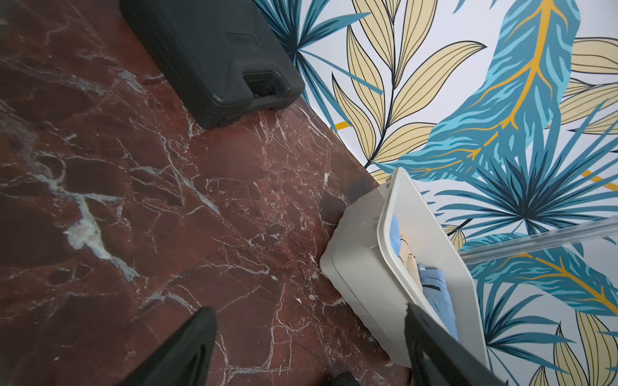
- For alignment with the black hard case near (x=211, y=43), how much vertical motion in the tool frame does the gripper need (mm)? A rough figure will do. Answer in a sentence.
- Viewed through the wrist-mounted camera, the black hard case is displaced vertically from the gripper's boresight by 124 mm up.
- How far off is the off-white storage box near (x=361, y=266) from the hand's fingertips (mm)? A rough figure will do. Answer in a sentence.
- Distance from the claw tips to the off-white storage box is estimated at 220 mm.
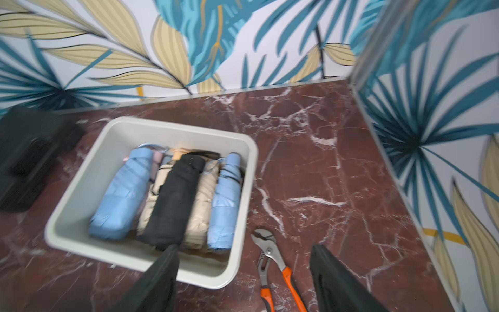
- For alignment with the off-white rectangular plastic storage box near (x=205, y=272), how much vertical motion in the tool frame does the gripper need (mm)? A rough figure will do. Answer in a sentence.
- Viewed through the wrist-mounted camera, the off-white rectangular plastic storage box is displaced vertically from the gripper's boresight by 156 mm down.
